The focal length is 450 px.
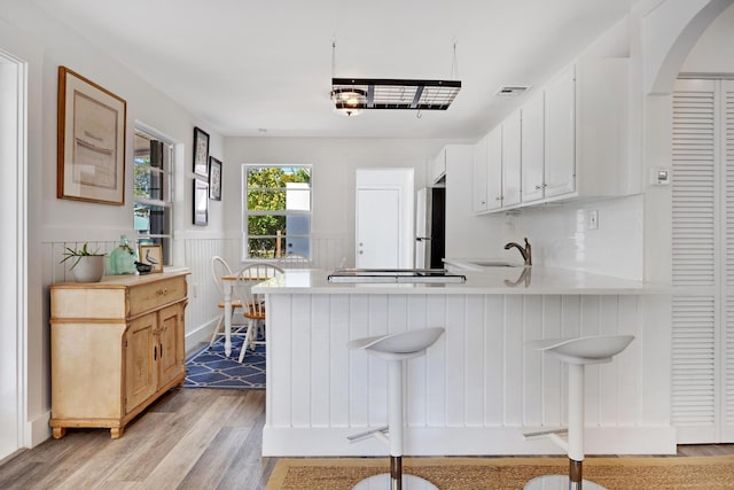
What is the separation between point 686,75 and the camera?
93.4 inches

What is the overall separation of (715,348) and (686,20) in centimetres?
166

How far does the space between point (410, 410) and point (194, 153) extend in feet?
11.7

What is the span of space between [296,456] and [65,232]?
188cm

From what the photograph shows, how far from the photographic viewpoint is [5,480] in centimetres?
209

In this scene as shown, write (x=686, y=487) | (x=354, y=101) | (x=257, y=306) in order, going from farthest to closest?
(x=257, y=306) > (x=354, y=101) > (x=686, y=487)

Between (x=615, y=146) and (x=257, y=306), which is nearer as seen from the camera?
(x=615, y=146)

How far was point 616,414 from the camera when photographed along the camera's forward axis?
2365 millimetres

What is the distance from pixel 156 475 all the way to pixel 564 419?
2.06 metres

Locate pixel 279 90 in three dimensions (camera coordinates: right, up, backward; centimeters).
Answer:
(-75, 132, -386)

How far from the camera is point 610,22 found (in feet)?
8.56

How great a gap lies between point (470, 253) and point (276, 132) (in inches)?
107

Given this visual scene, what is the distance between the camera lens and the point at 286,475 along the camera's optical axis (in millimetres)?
2127

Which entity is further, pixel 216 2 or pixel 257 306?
pixel 257 306

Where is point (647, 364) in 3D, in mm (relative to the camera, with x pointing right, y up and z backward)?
(1461, -621, -2352)

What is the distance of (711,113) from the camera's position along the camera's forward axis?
94.0 inches

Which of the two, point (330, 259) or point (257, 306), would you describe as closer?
point (257, 306)

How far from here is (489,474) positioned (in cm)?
214

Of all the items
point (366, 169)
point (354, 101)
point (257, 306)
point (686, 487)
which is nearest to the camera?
point (686, 487)

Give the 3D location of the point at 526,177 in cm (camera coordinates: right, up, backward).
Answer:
(107, 45, -301)

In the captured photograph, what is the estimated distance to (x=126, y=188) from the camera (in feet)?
11.1

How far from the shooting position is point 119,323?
8.37 ft

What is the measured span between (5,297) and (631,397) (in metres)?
3.31
